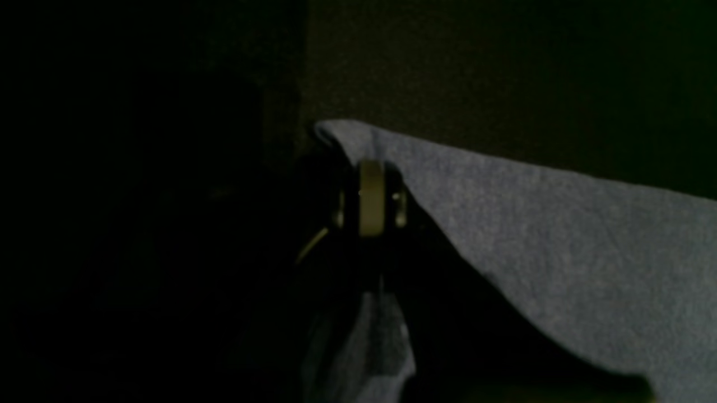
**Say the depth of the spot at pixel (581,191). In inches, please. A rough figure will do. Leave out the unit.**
6

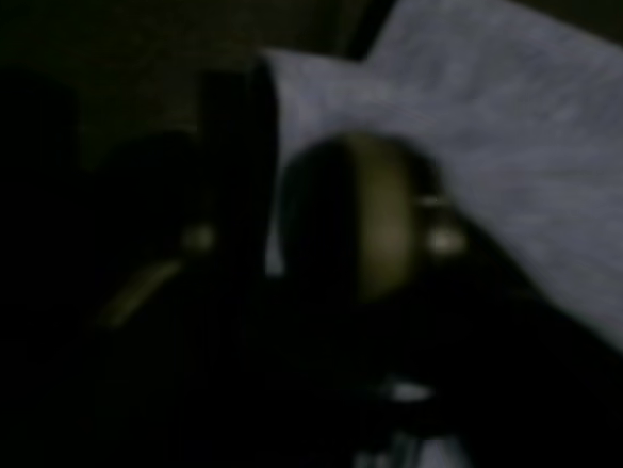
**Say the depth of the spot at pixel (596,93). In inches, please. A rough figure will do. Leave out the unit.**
5

